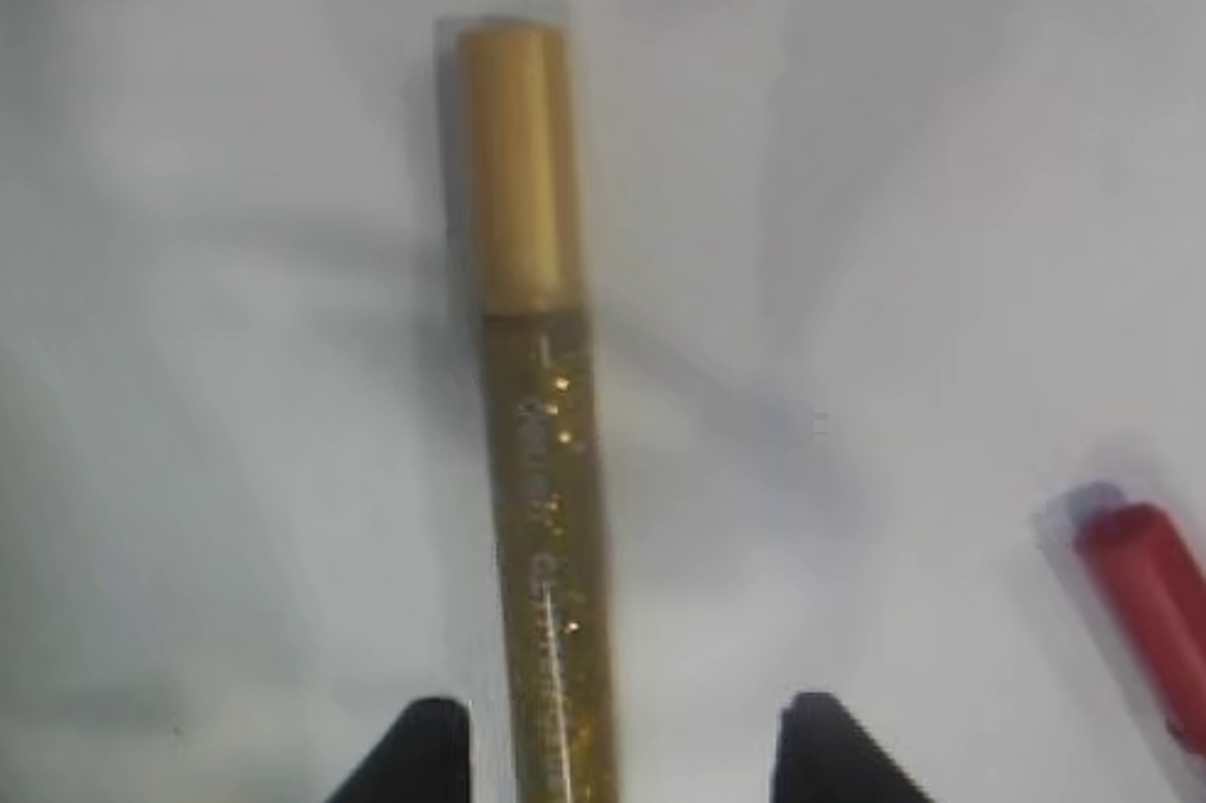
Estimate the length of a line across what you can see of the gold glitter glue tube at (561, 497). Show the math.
True span: about 1.4 cm
Opposite edges: (495, 503), (600, 495)
Span in the image = sqrt((600 - 495)^2 + (503 - 495)^2) = 105 px
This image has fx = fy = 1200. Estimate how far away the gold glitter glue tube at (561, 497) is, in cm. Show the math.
Depth = focal length * true span / span in the image = 1200 * 1.4 / 105 = 16.0 cm
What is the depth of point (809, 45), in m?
0.147
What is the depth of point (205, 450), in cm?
16.3
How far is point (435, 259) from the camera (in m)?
0.155
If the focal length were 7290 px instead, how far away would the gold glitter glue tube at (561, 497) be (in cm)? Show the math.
Depth = focal length * true span / span in the image = 7290 * 1.4 / 105 = 97.2 cm
